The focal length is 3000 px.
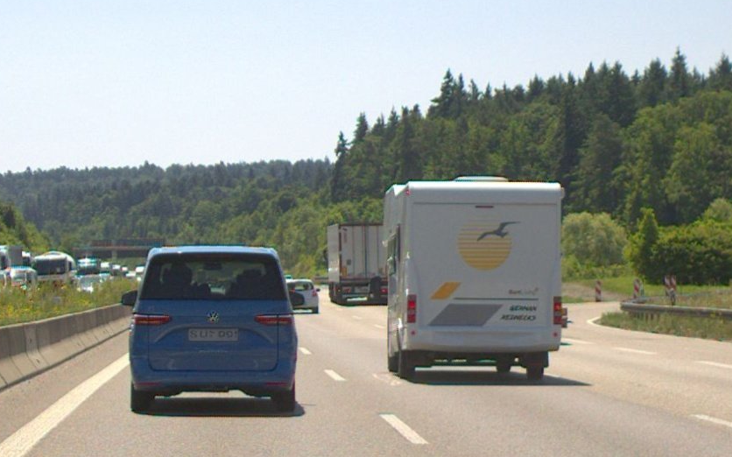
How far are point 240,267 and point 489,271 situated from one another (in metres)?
11.6

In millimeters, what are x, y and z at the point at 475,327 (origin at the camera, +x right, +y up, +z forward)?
(1555, -1419, 43015)

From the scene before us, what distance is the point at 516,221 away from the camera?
142 ft

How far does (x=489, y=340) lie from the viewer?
141 feet

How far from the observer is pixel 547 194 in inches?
1702

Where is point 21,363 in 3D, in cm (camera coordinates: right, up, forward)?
(-462, -180, 4008)

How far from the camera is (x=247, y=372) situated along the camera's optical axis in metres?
31.8

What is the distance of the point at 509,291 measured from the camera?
4312 centimetres

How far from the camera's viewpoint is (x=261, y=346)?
31835mm

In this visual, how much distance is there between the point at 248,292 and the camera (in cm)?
3187

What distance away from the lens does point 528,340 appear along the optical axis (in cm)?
4313

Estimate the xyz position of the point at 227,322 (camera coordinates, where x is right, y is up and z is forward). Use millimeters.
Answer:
(-1467, -987, 31695)

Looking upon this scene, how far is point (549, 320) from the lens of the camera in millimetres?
43078
